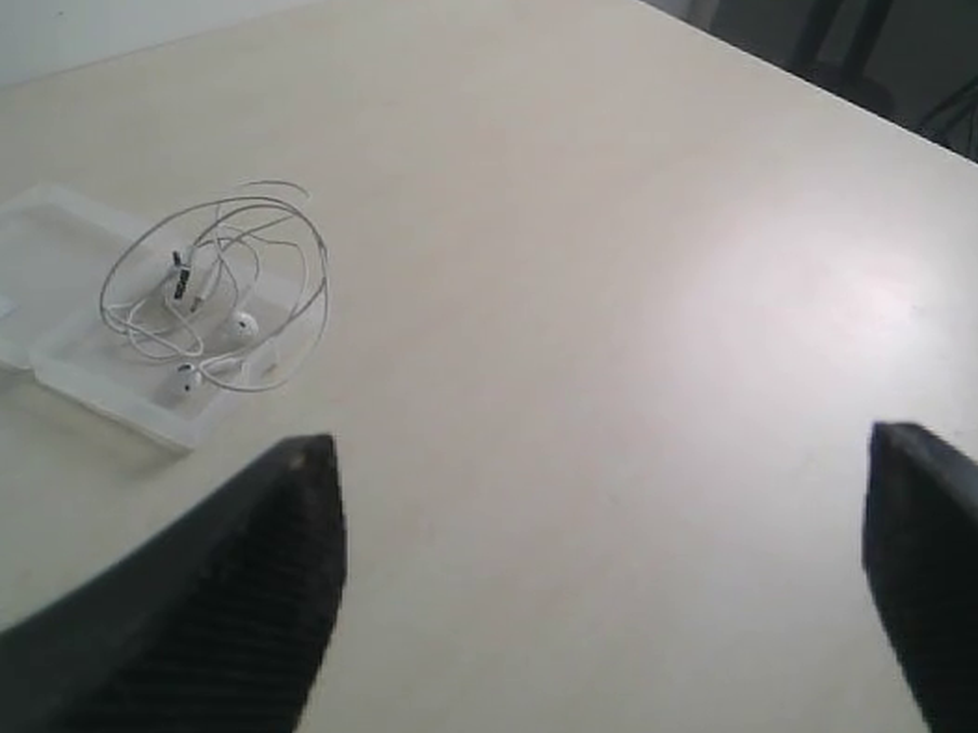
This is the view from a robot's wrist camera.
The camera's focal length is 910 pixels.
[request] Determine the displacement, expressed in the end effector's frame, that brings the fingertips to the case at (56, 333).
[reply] left 26.9 cm, then down 12.9 cm, then forward 31.6 cm
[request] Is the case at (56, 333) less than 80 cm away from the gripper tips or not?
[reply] yes
